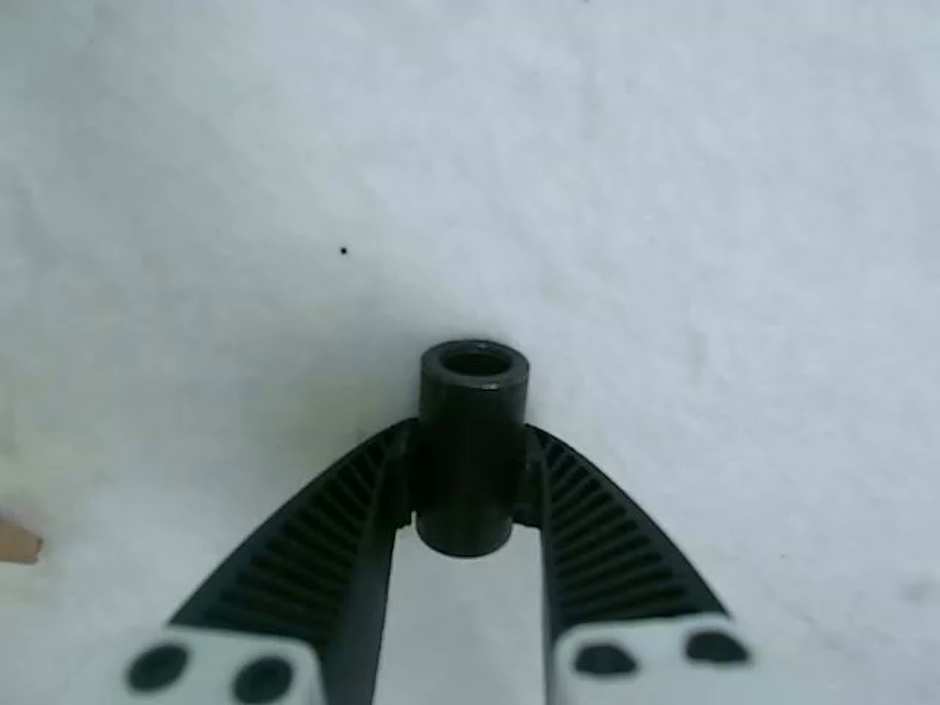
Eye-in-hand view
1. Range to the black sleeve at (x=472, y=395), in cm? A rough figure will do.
12 cm
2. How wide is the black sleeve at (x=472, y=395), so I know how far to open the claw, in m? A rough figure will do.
0.02 m
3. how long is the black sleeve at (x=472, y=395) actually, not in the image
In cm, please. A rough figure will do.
5 cm
